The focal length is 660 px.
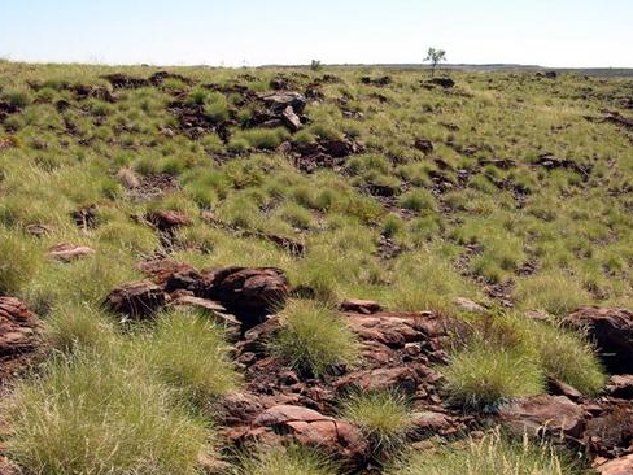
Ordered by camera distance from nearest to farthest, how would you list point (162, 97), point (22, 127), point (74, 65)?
point (22, 127)
point (162, 97)
point (74, 65)

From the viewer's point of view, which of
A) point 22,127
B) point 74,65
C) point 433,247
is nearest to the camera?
point 433,247

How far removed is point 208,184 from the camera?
14.4m

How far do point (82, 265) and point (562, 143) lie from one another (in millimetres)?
22508

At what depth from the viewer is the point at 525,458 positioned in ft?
14.2

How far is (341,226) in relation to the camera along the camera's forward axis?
1353cm

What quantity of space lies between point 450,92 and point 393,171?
16.0 meters

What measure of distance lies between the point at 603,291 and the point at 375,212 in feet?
16.6

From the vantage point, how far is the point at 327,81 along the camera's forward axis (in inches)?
1063

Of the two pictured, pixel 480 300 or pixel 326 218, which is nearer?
pixel 480 300

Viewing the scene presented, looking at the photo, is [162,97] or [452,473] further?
[162,97]

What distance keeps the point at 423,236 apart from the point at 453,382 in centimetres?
850

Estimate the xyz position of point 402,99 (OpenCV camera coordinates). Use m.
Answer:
(3.60, -5.77, 27.24)

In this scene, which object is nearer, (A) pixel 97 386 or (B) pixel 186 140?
(A) pixel 97 386

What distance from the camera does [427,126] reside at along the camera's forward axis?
23636mm

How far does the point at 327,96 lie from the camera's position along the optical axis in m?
23.5

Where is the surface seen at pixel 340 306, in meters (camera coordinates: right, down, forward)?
(0.27, 0.78, 7.42)

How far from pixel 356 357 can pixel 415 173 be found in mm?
12721

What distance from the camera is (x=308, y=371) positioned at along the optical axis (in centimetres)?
586

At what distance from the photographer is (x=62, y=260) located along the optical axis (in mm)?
7432

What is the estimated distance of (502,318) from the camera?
7.16 meters

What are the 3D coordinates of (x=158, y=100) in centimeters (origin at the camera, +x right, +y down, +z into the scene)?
(-488, -425, 2049)

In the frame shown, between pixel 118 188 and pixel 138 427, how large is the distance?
9647 mm
